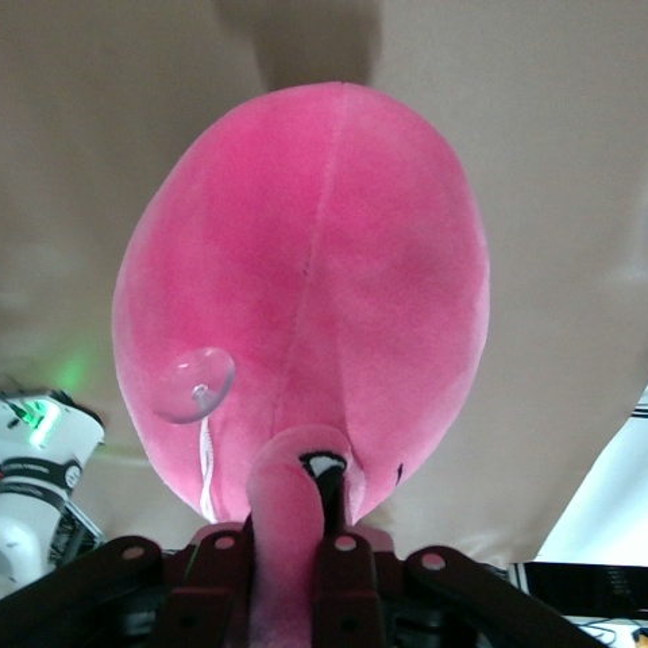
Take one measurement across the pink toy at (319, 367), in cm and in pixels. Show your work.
True span ≈ 12.6 cm
Endpoints: (130, 244), (436, 443)
Span in the image = √((436 - 130)² + (443 - 244)²) = 365 px
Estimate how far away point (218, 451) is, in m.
0.14
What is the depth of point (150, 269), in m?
0.16
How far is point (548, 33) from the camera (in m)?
0.46
